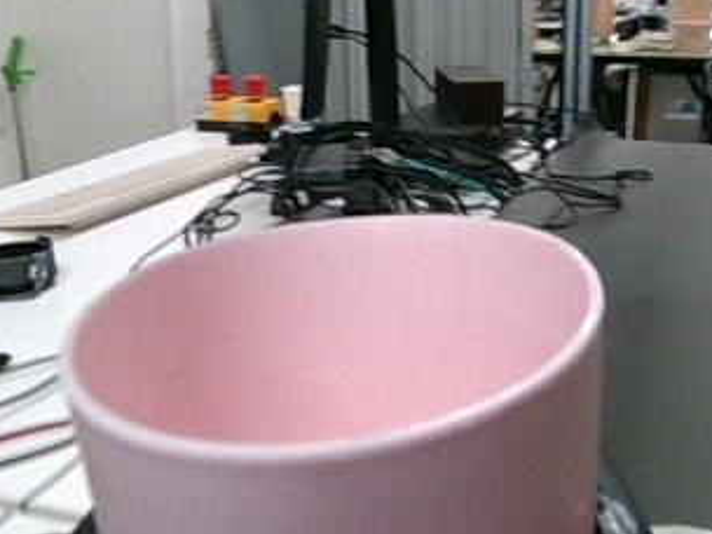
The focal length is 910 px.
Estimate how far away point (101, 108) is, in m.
2.57
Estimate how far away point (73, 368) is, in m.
0.10
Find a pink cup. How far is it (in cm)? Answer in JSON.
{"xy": [338, 418], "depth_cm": 15.0}
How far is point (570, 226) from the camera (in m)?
1.06
